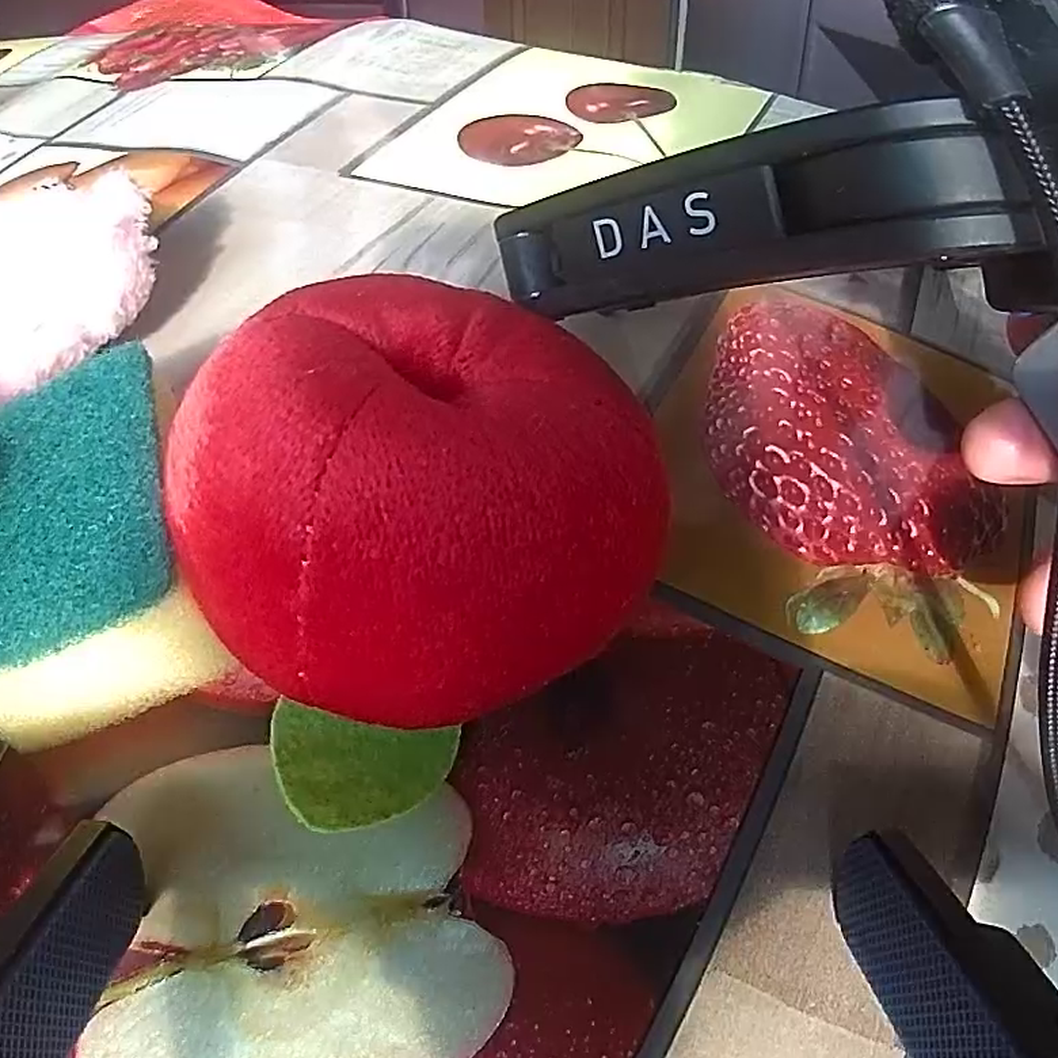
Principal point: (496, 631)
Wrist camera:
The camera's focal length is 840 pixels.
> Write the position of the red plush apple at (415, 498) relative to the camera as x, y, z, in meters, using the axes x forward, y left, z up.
(0.088, 0.008, 0.012)
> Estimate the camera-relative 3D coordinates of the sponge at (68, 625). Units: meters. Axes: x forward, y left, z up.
(0.100, 0.055, -0.002)
